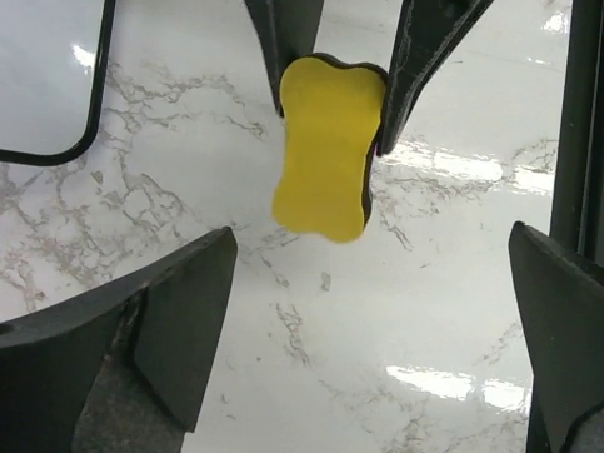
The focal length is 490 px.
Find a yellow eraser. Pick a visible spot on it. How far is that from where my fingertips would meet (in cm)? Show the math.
Where the fingertips would meet: pixel (369, 239), depth ≈ 14.9 cm
Yellow eraser: pixel (330, 98), depth ≈ 17.2 cm
Forward = object depth − fingertip depth = 17.2 − 14.9 = 2.3 cm
Right of the fingertips ≈ -1.4 cm
Down from the fingertips ≈ -4.7 cm
Straight-line distance = √(forward² + right² + down²) = √(2.3² + (-1.4)² + (-4.7)²) = 5.4 cm
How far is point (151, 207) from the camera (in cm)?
29.2
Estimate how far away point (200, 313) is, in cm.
12.2
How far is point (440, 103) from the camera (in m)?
0.326
